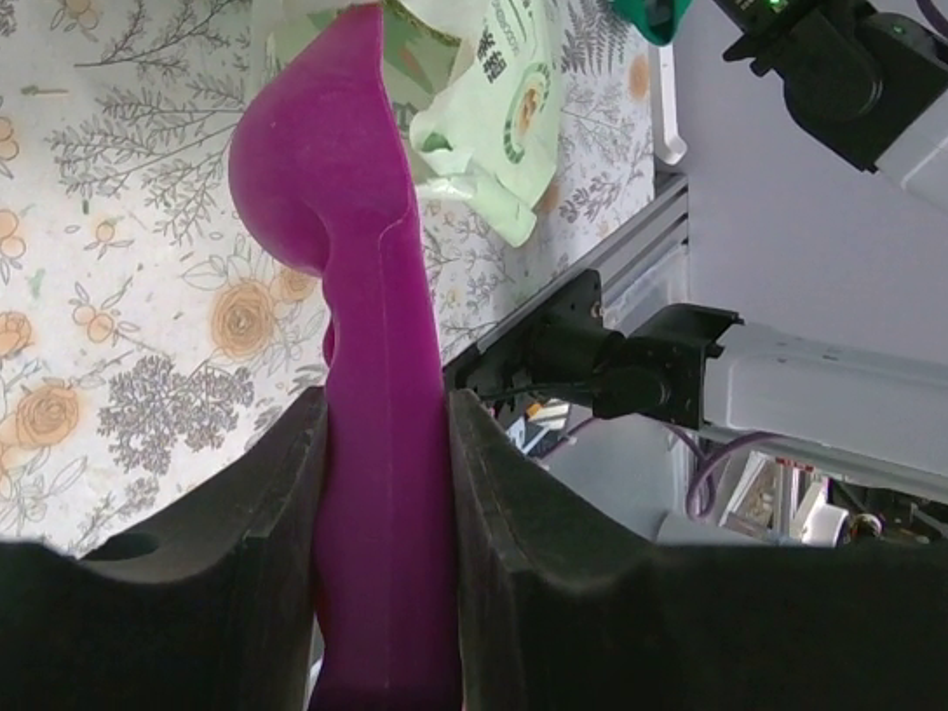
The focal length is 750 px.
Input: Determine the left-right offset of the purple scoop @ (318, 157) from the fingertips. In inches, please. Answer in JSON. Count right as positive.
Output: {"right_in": -0.7}
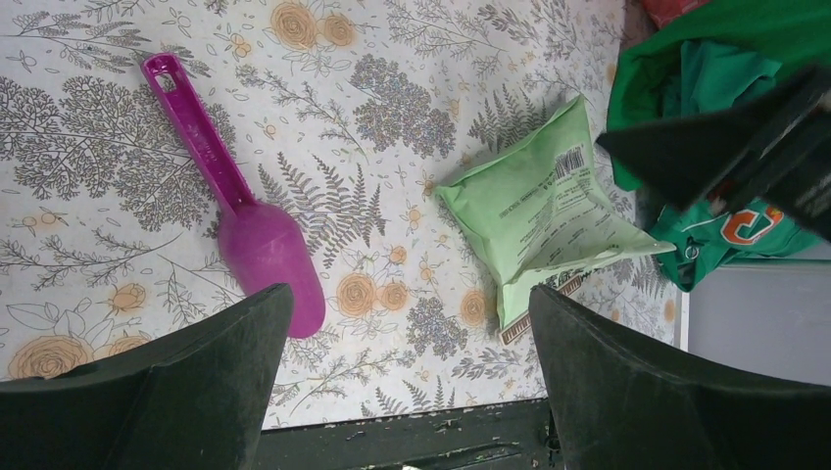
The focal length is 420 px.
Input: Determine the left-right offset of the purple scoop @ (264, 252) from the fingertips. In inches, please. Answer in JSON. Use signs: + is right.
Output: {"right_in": -4.2}
